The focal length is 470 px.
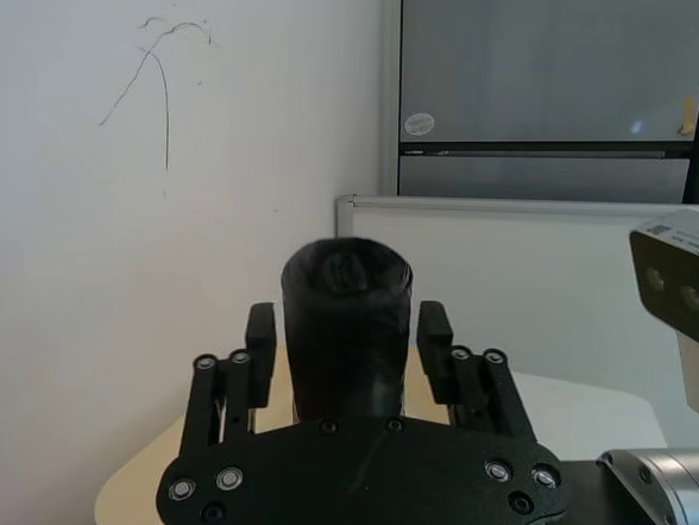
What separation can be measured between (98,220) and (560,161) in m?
0.86

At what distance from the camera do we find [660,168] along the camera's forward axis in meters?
0.90

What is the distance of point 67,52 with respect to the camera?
368 millimetres

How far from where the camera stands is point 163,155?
47.0 centimetres

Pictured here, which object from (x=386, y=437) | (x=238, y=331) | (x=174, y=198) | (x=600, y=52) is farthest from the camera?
(x=600, y=52)

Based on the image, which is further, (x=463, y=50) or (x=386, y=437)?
(x=463, y=50)

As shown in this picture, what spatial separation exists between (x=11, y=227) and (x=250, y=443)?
0.33 m

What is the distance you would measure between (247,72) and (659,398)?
785mm

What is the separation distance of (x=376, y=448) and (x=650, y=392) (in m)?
0.81

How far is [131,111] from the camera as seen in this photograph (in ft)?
1.41

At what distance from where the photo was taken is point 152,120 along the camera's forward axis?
0.45m

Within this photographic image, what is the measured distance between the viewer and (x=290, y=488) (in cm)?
9.7

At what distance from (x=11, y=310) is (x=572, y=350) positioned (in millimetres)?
765

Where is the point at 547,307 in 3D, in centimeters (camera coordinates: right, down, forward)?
(32.6, 7.5, 77.2)

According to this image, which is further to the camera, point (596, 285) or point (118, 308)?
point (596, 285)

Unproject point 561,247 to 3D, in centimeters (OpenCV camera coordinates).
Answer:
(33.5, -2.4, 74.3)

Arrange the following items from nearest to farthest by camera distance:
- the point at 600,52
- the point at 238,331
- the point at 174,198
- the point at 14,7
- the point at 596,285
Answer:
the point at 14,7, the point at 174,198, the point at 238,331, the point at 596,285, the point at 600,52

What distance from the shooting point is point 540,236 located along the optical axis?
750 millimetres

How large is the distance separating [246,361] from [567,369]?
0.76 m

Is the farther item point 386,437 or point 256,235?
point 256,235

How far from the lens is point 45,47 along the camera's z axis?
1.157 ft

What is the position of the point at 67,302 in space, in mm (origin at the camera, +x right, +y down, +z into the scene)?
(-234, 34, 381)

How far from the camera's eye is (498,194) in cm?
100.7
